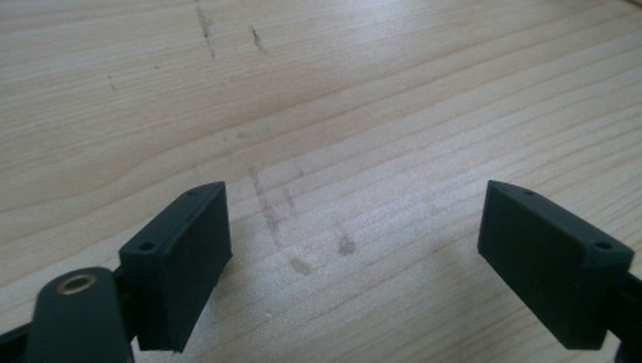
Q1. Depth of pixel (114, 111) from the viewer?
A1. about 5.2 inches

Q2. How far is pixel (453, 295) from pixel (521, 207)?
A2. about 1.6 inches

Q3. Can you tell if pixel (641, 186) is more than 8.6 inches away from the camera? Write 1 for yes and 0 for no.
A3. 0

Q4. Tell me the distance from the viewpoint to pixel (77, 76).
A4. about 5.4 inches

Q5. Work out how far pixel (453, 295) is from the camera's viewpoint.
A5. about 4.1 inches

Q6. How far away does pixel (521, 207) sit from the point where this was shot?
A6. about 3.1 inches

Q7. How far does the camera sit from pixel (203, 286)?
A7. about 3.0 inches

Q8. What's the z-distance of pixel (230, 307) from the camera?
A8. about 4.0 inches

